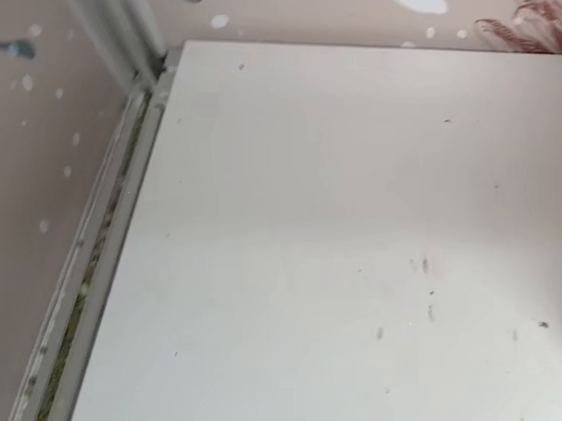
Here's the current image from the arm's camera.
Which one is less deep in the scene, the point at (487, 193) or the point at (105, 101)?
The point at (487, 193).
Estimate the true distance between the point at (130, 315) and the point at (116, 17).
10.1 inches.
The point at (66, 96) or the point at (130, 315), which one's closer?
The point at (130, 315).
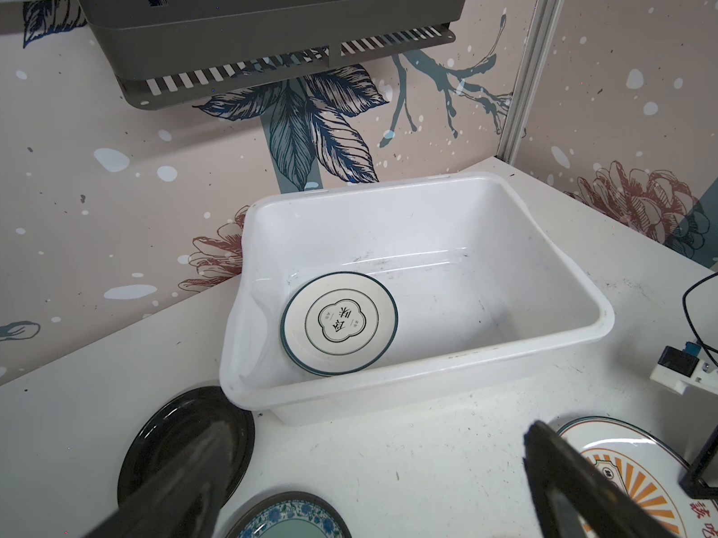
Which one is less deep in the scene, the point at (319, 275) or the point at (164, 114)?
The point at (164, 114).
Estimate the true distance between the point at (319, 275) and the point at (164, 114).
12.4 inches.
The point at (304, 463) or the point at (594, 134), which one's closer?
The point at (304, 463).
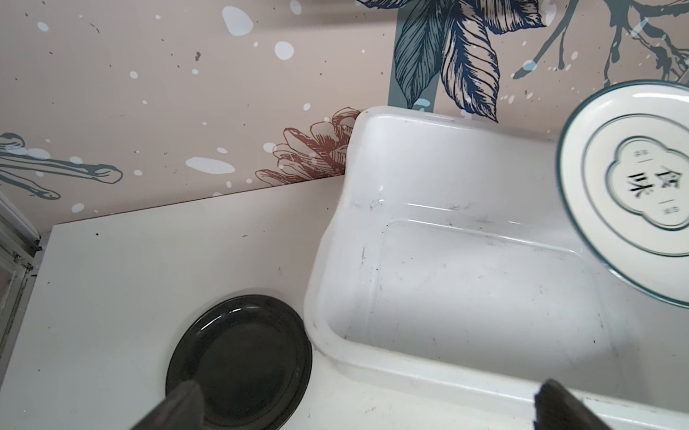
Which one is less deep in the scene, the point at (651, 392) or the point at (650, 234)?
The point at (650, 234).
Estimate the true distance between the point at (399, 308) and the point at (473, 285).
4.3 inches.
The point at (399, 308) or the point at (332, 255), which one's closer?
The point at (332, 255).
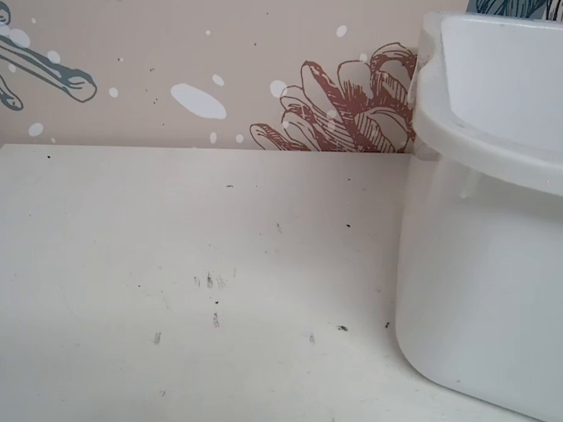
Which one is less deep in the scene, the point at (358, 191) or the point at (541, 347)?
The point at (541, 347).
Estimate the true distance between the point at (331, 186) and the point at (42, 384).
12.2 inches.
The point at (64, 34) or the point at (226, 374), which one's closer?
The point at (226, 374).
